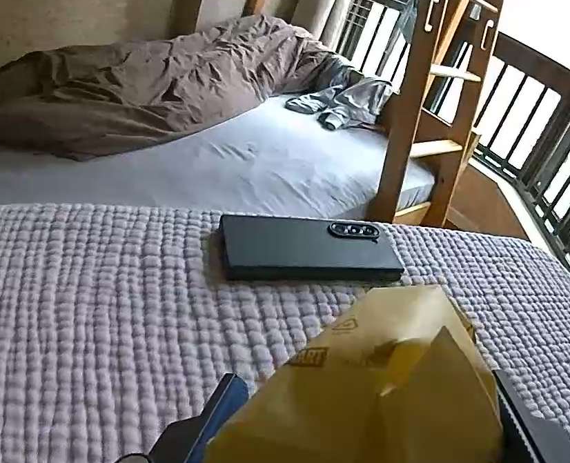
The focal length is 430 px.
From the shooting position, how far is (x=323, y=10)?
219.5 centimetres

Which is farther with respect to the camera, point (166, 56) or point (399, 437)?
point (166, 56)

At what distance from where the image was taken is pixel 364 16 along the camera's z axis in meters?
2.384

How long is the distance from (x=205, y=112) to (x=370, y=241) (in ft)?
3.968

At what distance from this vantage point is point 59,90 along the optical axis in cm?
124.0

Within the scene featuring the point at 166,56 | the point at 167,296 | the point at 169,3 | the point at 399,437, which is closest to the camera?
the point at 399,437

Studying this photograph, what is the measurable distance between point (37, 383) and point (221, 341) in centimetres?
12.6

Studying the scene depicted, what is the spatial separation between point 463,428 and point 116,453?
0.629ft

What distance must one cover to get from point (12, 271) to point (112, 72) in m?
1.373

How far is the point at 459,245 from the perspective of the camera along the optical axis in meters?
0.431

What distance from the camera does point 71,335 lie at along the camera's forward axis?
25.0cm

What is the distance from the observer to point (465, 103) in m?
1.378

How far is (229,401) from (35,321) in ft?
0.713

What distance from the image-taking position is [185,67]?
161.8 centimetres

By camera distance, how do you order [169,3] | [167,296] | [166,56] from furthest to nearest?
[169,3]
[166,56]
[167,296]

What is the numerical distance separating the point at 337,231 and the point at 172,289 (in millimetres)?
154

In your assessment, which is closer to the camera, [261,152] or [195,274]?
[195,274]

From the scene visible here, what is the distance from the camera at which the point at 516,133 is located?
188.7 centimetres

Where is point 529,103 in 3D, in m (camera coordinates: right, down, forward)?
(1.166, -0.673, 1.792)

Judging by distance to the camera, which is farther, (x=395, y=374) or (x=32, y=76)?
(x=32, y=76)

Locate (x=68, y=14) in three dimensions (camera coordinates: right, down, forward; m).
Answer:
(-1.090, -1.063, 1.694)

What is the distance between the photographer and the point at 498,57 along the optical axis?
1871 mm

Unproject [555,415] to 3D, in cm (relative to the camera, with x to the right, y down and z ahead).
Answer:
(21.2, 14.4, 26.7)
